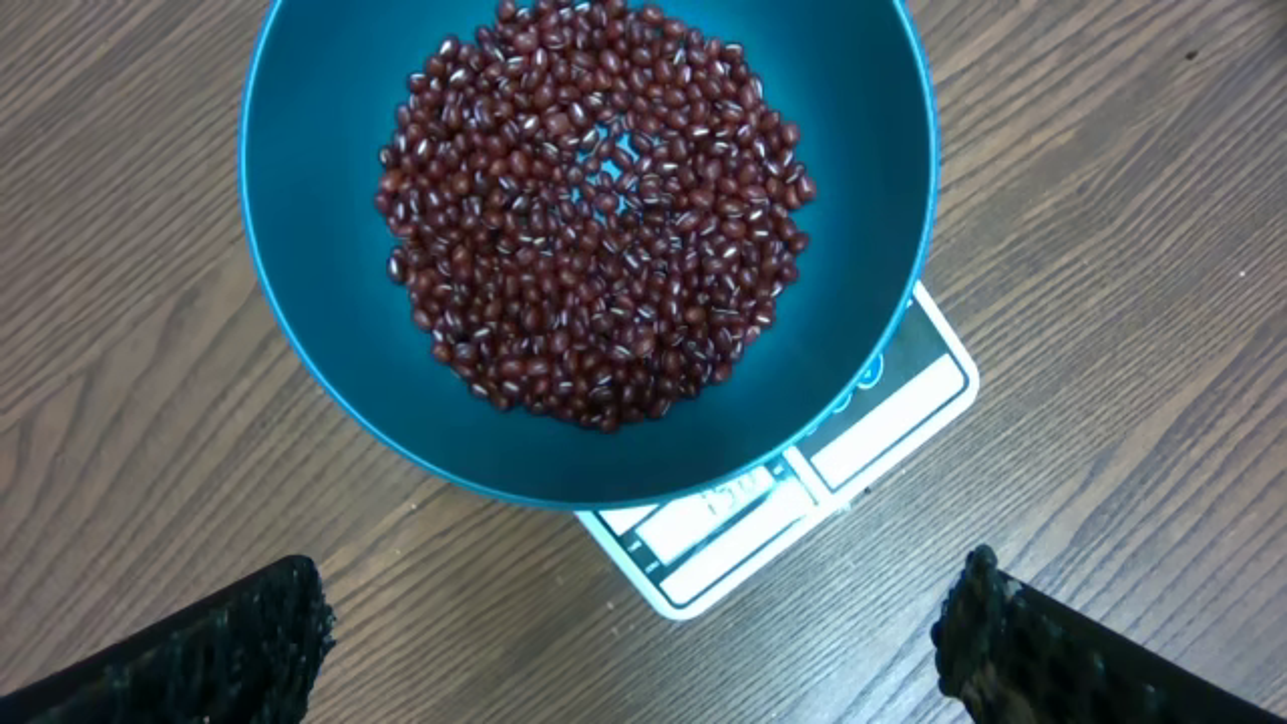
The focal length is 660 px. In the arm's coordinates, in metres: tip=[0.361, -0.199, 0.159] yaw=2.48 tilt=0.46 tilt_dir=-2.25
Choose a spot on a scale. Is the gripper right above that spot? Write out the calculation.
Scale: at (690, 546)
Spot straight below the gripper: (639, 503)
Offset right in the image: about 0.019 m
Offset up in the image: about -0.034 m
Image right, in the arm's axes = (cos(yaw), sin(yaw)) = (cos(2.48), sin(2.48)) = (-0.789, 0.614)
Image up, in the arm's axes = (-sin(yaw), cos(yaw)) = (-0.614, -0.789)
Move = offset right * image right + offset up * image up = 0.019 * (-0.789, 0.614) + (-0.034) * (-0.614, -0.789) = (0.006, 0.038) m
New position = tip + move = (0.361, -0.199) + (0.006, 0.038) = (0.367, -0.161) m
Distance to move = sqrt(0.006^2 + 0.038^2) = 0.038 m
Lined up (within 0.02 m)? 0.038 >= 0.02, so no
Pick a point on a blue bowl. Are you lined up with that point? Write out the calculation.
Blue bowl: at (833, 51)
Spot straight below the gripper: (639, 503)
Offset right in the image: about 0.052 m
Offset up in the image: about 0.122 m
Image right, in the arm's axes = (cos(yaw), sin(yaw)) = (cos(2.48), sin(2.48)) = (-0.789, 0.614)
Image up, in the arm's axes = (-sin(yaw), cos(yaw)) = (-0.614, -0.789)
Move = offset right * image right + offset up * image up = 0.052 * (-0.789, 0.614) + 0.122 * (-0.614, -0.789) = (-0.116, -0.064) m
New position = tip + move = (0.361, -0.199) + (-0.116, -0.064) = (0.245, -0.263) m
Distance to move = sqrt((-0.116)^2 + (-0.064)^2) = 0.132 m
Lined up (within 0.02 m)? 0.132 >= 0.02, so no
